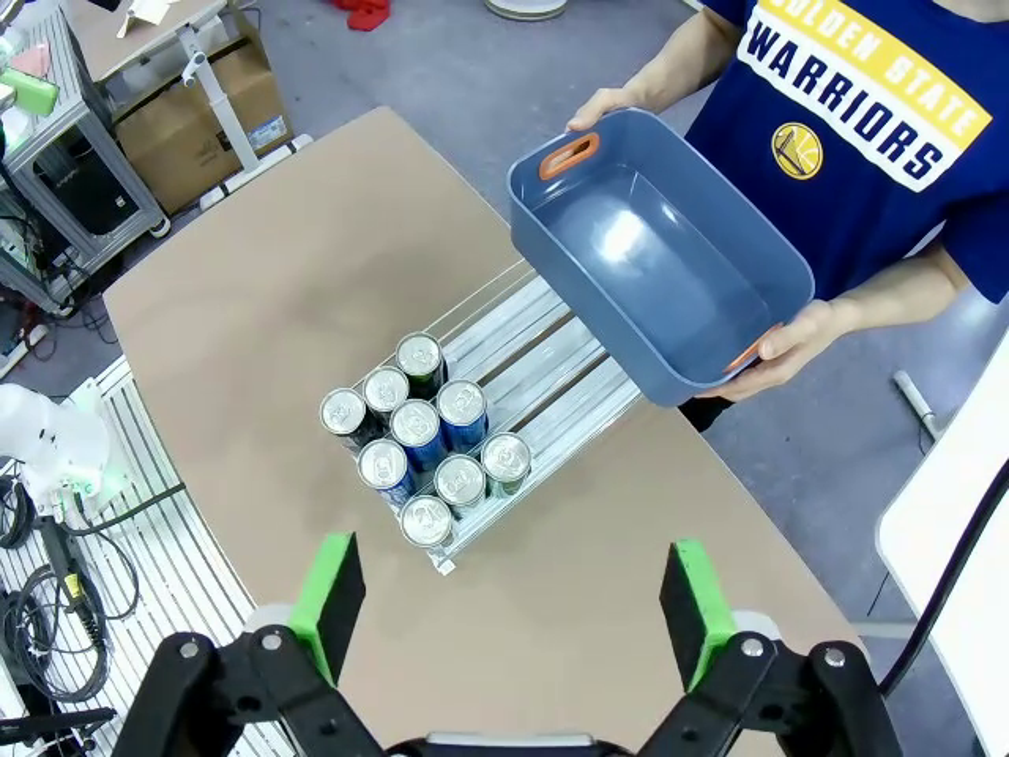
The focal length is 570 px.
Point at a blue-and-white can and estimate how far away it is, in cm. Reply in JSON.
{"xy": [461, 402], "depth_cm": 58.9}
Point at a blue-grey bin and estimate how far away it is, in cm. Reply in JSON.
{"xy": [653, 248], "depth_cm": 59.1}
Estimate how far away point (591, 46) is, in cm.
215.9
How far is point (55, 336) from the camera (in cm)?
165.5
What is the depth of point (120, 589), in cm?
75.5
